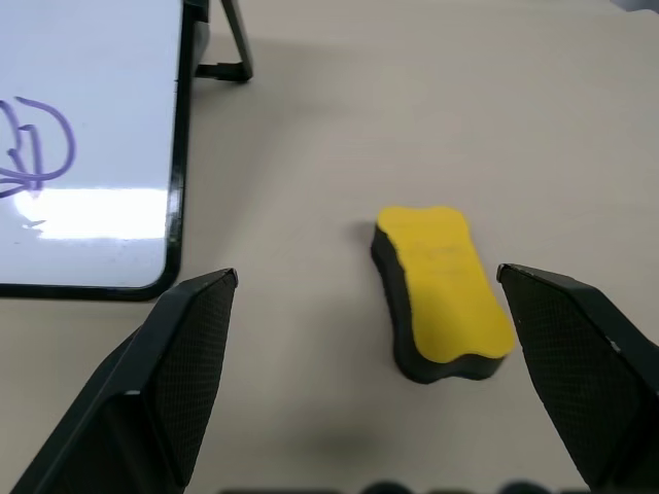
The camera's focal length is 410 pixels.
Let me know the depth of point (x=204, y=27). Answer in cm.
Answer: The distance between the camera and point (x=204, y=27) comes out to 17.2 cm.
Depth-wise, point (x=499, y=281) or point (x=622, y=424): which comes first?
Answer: Comparing point (x=499, y=281) and point (x=622, y=424), the smaller distance from the camera belongs to point (x=622, y=424).
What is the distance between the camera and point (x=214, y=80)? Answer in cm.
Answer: Point (x=214, y=80) lies at roughly 25.5 cm from the camera.
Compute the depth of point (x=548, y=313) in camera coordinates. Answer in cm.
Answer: The depth of point (x=548, y=313) is 8.1 cm.
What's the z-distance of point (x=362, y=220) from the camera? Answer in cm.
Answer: The estimated depth of point (x=362, y=220) from the camera is 20.6 cm.
